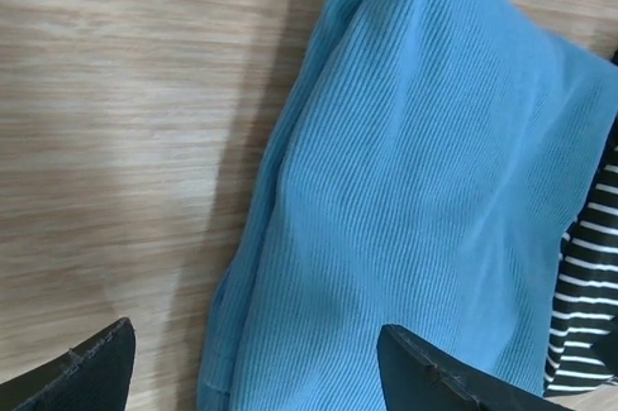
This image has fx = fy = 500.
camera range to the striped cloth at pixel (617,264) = 25.5 cm
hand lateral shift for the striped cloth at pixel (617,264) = right 18.4 cm
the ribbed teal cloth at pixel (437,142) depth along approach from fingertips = 5.1 cm
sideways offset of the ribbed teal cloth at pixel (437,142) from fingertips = right 5.7 cm
